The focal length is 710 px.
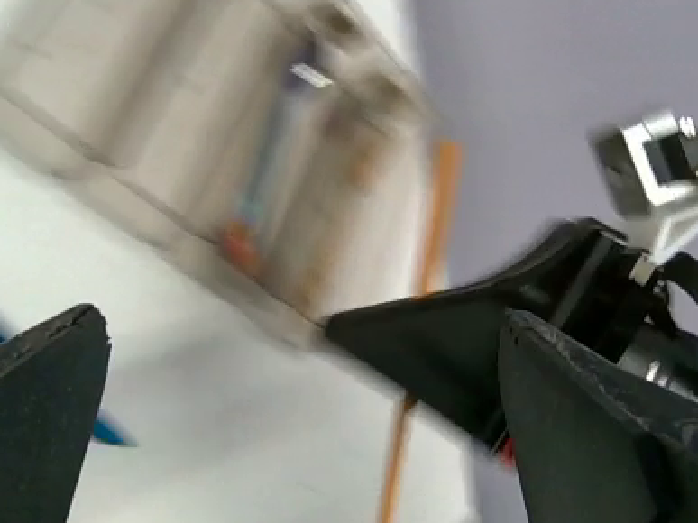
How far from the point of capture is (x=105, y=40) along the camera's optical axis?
1.434 feet

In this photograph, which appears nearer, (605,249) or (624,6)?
(605,249)

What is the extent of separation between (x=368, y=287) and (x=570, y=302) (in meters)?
0.348

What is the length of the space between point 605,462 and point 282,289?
456 millimetres

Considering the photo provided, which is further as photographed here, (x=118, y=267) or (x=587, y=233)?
(x=118, y=267)

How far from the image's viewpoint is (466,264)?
0.780 metres

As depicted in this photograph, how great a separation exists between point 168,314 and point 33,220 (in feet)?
0.359

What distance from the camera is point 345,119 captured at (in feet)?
1.977

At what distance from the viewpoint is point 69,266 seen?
417 millimetres

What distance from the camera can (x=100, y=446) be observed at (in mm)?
430

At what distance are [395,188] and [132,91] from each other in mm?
278

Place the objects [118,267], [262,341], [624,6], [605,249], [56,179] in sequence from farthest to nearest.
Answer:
[624,6] → [262,341] → [118,267] → [56,179] → [605,249]

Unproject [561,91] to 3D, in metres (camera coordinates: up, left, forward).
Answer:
(0.163, -0.203, 0.677)

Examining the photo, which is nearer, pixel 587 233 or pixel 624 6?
pixel 587 233

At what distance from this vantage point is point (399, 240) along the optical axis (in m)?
0.658

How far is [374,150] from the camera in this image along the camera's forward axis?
2.062ft

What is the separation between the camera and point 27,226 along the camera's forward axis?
1.307ft

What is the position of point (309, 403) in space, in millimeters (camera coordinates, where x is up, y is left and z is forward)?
(-112, 32, 567)

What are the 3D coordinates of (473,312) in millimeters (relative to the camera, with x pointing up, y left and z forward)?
(-21, -51, 296)

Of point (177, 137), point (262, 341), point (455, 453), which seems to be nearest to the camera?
point (177, 137)

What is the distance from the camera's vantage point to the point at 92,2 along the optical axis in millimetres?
431

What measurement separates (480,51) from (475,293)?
0.491m

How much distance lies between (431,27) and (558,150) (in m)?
0.189
